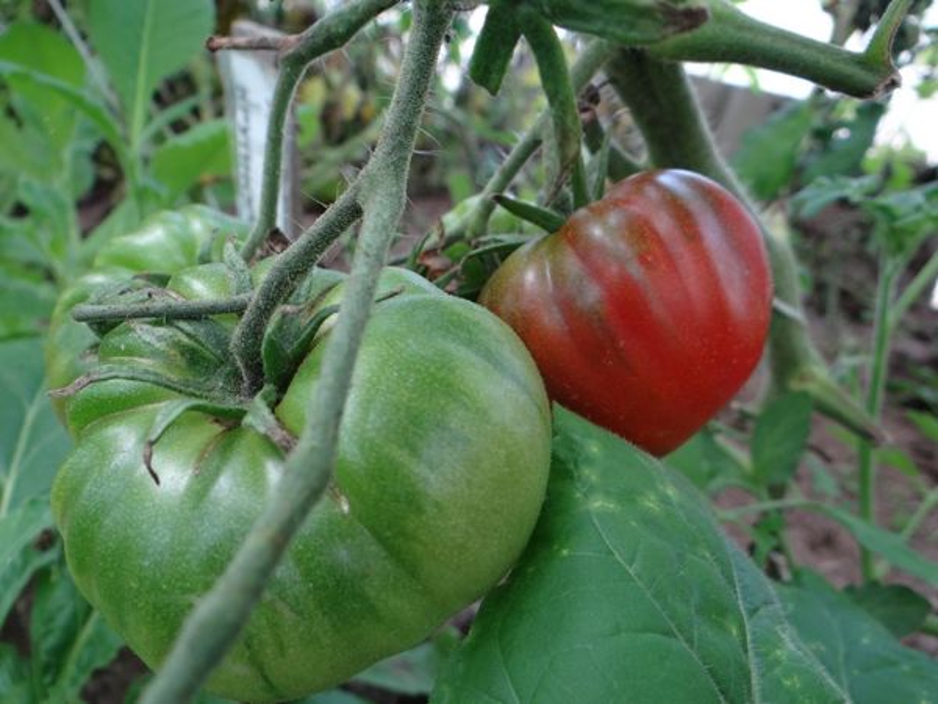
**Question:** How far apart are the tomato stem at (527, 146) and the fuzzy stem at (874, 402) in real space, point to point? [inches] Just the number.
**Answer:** 9.6

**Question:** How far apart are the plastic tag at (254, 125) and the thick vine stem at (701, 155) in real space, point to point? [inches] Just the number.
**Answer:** 6.7

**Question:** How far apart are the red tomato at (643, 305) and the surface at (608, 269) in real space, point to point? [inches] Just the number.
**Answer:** 0.5

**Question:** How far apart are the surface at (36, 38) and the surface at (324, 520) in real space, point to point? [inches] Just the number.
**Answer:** 14.0

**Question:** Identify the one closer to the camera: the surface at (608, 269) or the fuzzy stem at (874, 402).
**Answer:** surface at (608, 269)

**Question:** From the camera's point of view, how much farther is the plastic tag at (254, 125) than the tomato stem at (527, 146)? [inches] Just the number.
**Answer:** 5.4

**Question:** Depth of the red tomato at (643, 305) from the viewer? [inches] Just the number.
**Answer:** 12.0

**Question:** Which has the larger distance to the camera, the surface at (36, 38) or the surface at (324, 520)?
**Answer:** surface at (36, 38)

